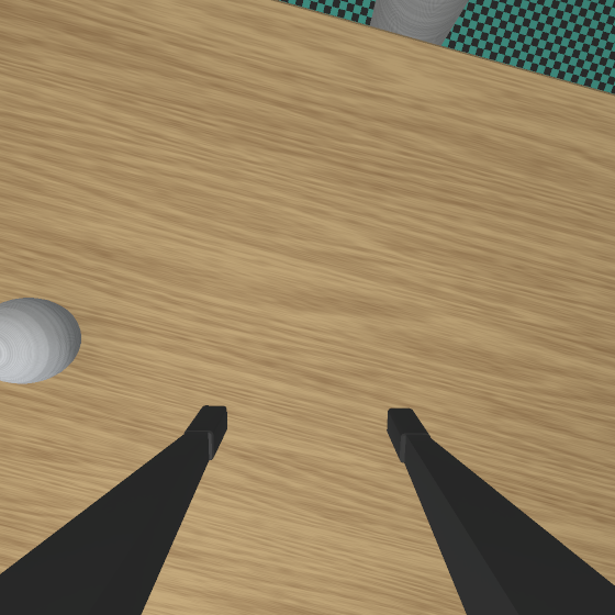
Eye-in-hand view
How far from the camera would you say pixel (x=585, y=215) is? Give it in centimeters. About 17.3cm
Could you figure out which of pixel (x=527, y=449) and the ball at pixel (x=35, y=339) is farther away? Pixel (x=527, y=449)
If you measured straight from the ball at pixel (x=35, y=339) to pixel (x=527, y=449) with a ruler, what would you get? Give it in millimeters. About 266mm
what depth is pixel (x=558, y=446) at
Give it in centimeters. About 19.4cm
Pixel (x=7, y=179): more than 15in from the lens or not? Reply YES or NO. NO
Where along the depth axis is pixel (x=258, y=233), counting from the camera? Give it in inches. About 7.0in
